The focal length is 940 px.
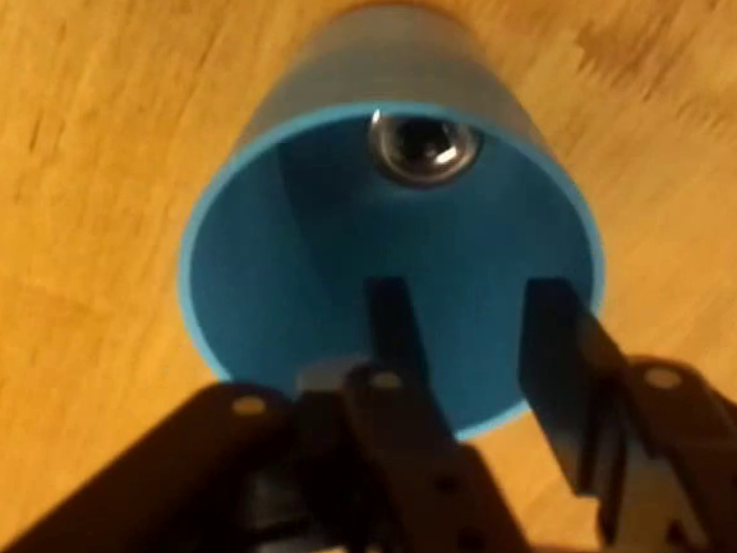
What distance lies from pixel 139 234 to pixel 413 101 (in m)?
0.134

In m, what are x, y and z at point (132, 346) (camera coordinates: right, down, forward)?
(-0.073, 0.022, 0.288)

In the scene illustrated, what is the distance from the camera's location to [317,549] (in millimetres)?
124

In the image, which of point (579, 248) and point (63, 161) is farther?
point (63, 161)

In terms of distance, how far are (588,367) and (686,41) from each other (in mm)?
122

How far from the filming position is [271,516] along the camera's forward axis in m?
0.118

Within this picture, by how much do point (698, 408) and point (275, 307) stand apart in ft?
0.346

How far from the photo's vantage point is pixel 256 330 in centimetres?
19.8

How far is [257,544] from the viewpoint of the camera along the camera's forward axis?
0.119 metres

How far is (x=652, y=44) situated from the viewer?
0.230m

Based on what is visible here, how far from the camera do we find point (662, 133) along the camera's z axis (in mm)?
243

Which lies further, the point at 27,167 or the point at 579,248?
the point at 27,167

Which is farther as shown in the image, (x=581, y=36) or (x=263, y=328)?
(x=581, y=36)

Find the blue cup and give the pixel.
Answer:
(388, 221)

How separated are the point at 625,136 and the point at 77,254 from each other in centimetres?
15.6

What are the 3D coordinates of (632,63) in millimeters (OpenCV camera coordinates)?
(65, -53, 233)

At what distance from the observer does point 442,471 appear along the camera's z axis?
0.329ft

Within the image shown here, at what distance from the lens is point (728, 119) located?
24.1 centimetres
